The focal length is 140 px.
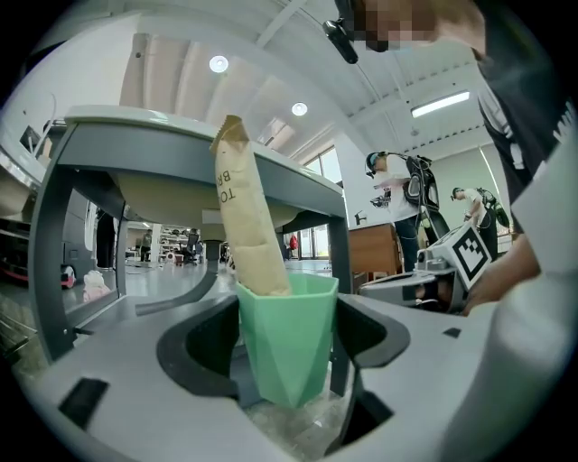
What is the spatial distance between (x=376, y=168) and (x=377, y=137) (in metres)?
2.296

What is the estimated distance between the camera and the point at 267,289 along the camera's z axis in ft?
0.303

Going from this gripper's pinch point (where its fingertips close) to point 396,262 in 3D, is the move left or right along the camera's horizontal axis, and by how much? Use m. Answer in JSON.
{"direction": "right", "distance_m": 0.829}

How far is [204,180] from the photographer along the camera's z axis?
17.5cm

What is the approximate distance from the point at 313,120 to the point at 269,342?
6275 millimetres

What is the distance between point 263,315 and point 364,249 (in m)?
1.118

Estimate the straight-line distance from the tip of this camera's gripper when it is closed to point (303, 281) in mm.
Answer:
19

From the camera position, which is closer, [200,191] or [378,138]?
[200,191]

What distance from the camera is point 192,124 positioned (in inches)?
6.28

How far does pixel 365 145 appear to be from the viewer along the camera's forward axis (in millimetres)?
2349

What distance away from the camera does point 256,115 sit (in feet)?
14.140

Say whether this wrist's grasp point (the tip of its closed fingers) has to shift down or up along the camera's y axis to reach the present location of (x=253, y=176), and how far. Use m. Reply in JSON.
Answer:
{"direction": "up", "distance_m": 0.095}

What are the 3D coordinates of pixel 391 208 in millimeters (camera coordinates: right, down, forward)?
(845, -180, 961)

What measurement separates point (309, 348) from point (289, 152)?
676.9cm

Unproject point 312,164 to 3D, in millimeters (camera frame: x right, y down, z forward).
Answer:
(1089, -2991, 5750)

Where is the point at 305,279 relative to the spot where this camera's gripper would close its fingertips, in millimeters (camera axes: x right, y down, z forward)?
(8, -6, 17)

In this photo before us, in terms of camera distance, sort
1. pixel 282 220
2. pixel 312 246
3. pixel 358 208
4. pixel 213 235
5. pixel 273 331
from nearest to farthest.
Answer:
pixel 273 331
pixel 213 235
pixel 282 220
pixel 358 208
pixel 312 246

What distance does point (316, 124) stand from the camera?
4666 mm

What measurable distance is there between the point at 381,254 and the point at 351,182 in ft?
12.099

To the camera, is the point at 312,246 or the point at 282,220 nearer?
the point at 282,220

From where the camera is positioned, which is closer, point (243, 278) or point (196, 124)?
point (243, 278)

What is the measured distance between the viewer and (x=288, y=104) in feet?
12.535

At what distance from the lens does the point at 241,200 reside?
92 millimetres

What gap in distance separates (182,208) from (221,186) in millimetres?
223

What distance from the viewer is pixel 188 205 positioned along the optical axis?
23.3 centimetres

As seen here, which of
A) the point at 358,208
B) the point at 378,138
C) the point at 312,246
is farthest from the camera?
the point at 312,246

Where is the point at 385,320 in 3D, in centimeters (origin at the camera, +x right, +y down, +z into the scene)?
(5.3, 5.0, 5.7)
